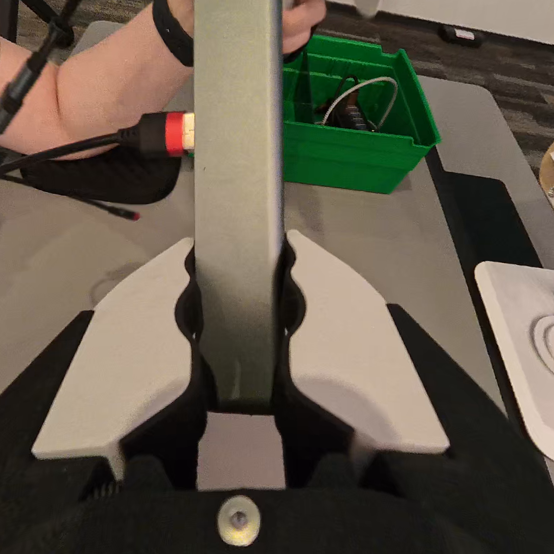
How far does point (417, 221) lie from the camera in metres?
0.516

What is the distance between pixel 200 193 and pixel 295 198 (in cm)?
38.8

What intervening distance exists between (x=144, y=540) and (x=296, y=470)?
0.302 metres

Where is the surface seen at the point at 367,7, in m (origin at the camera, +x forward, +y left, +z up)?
(0.211, -0.051, 0.156)

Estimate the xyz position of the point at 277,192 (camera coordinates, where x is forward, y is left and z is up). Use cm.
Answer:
(11.5, 0.1, 2.7)

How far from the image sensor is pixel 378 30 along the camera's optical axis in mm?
2503

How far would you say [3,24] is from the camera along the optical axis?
1.164m

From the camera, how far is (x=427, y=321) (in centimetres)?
43.4

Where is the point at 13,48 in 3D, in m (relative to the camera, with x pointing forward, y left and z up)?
(0.333, 0.261, 0.227)

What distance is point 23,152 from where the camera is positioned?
387 mm

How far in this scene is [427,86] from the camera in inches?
28.12

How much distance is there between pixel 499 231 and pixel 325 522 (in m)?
0.577

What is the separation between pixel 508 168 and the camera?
0.625 metres

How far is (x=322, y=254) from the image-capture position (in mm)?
116

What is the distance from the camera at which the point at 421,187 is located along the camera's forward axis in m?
0.554
